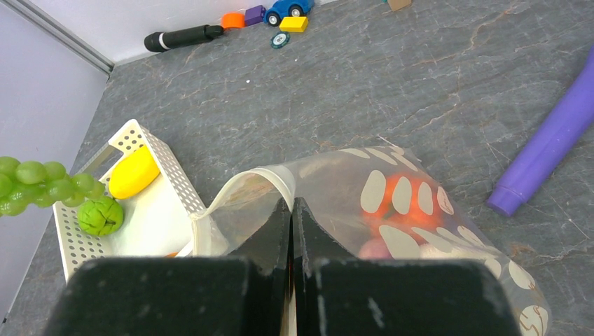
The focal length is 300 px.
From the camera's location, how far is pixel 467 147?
35.5 cm

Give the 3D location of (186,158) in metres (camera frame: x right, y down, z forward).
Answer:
(-0.197, -0.019, 0.546)

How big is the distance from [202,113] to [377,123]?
1.106ft

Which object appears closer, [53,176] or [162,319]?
[162,319]

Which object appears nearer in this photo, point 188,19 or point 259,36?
point 259,36

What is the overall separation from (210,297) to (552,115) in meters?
0.395

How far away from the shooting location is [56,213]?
0.511 m

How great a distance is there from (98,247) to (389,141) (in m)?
0.517

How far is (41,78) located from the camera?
0.718 metres

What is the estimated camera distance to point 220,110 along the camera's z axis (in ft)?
1.834

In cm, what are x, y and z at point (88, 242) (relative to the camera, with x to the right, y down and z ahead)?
(-35.7, 12.7, 51.8)

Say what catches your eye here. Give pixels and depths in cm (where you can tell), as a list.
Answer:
- purple handle [554,139]: 29.5 cm
- green pepper [100,215]: 50.6 cm
- zip-top bag [329,178]

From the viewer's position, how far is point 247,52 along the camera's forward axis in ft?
1.949

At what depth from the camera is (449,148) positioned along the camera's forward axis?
0.363 metres

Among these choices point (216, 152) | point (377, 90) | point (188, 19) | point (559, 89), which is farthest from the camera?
point (188, 19)

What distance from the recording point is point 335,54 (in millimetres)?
496

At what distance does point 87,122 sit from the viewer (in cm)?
80.8

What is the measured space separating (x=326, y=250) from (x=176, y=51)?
0.748 m
